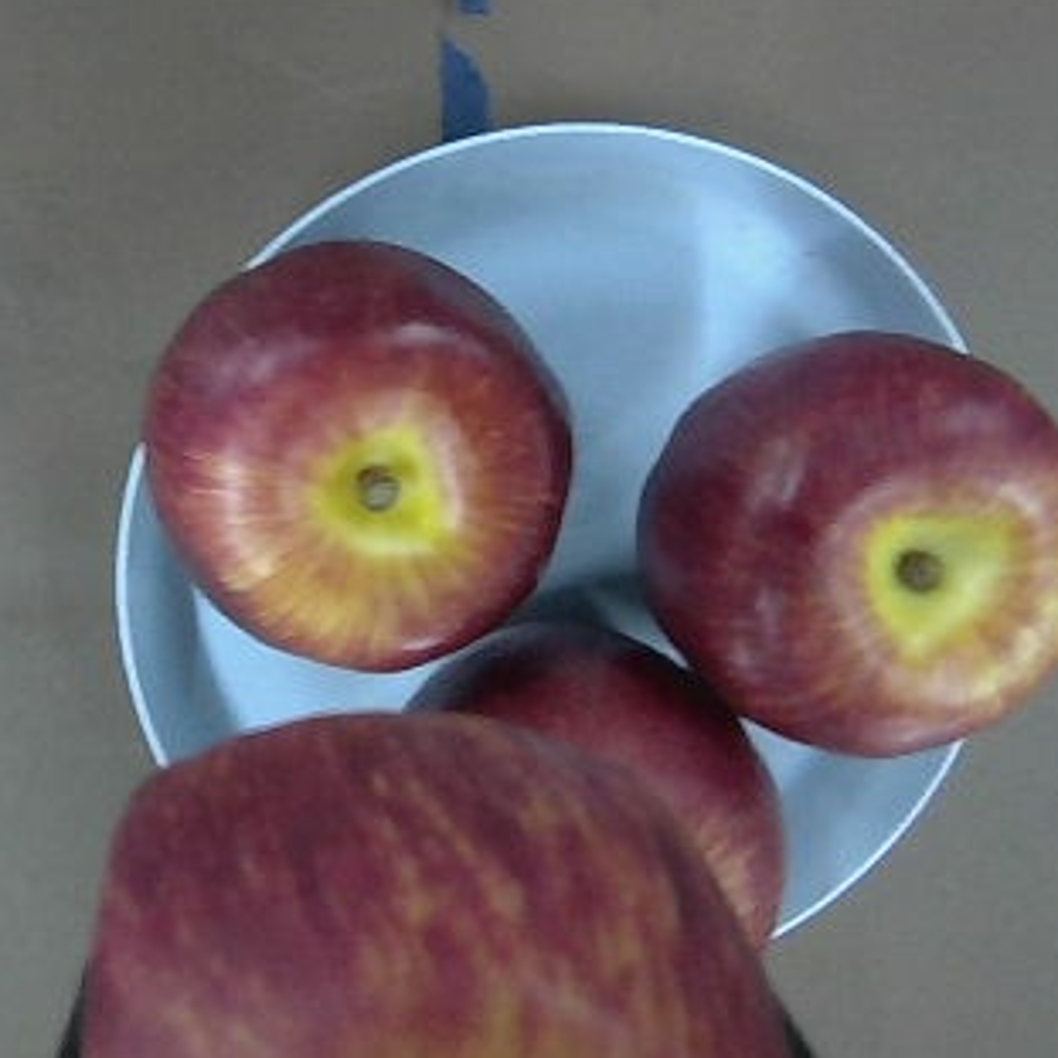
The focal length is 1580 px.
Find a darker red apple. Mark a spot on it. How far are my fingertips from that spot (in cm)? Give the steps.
Where the fingertips would meet: pixel (417, 1043), depth ≈ 16.0 cm
Darker red apple: pixel (433, 1022), depth ≈ 11.7 cm
Ahead = object depth - fingertip depth = 11.7 - 16.0 = -4.3 cm
Right of the fingertips ≈ -0.2 cm
Down from the fingertips ≈ -1.7 cm
Total distance = √(ahead² + right² + down²) = √((-4.3)² + (-0.2)² + (-1.7)²) = 4.6 cm
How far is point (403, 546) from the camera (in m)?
0.268
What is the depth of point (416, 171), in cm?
31.0
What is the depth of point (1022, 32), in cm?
32.6
